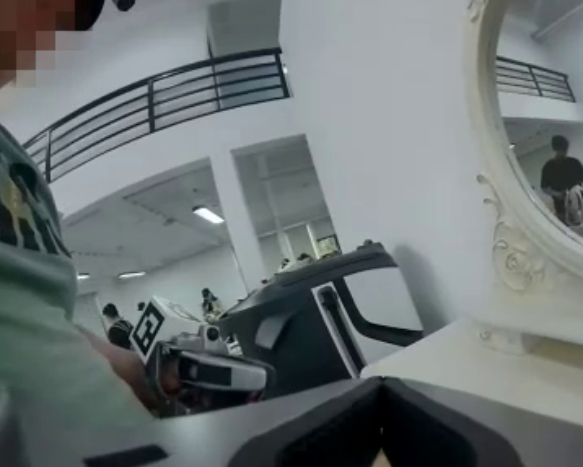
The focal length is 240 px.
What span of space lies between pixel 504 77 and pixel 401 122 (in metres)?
0.450

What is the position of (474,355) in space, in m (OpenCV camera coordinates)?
(0.402, 0.285, 0.415)

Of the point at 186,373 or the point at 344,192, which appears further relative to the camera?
the point at 344,192

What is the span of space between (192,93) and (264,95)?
852mm

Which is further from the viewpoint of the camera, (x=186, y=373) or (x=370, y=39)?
(x=370, y=39)

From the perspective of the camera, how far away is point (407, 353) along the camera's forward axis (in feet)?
1.880

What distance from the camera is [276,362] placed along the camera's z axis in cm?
76.4

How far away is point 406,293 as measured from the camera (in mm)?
843

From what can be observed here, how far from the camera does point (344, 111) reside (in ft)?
4.395

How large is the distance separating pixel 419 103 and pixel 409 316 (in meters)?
0.754

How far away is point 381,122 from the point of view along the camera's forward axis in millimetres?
945

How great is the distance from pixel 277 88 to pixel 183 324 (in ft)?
10.224

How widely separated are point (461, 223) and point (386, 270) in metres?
0.332

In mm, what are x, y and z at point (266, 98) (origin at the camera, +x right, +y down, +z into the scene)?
(-360, -1546, 2835)

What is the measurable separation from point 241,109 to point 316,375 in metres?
2.678

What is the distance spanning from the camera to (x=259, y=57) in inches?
114.89

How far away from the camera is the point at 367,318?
2.525 ft

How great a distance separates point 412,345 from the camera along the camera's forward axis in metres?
0.598

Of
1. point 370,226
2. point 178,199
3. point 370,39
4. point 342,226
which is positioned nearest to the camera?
point 370,39

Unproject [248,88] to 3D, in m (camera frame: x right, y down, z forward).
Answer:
(-0.585, -1.680, 2.870)

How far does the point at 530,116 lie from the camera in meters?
0.318

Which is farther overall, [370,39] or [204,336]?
[370,39]

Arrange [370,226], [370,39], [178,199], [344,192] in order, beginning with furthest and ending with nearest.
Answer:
[178,199]
[344,192]
[370,226]
[370,39]
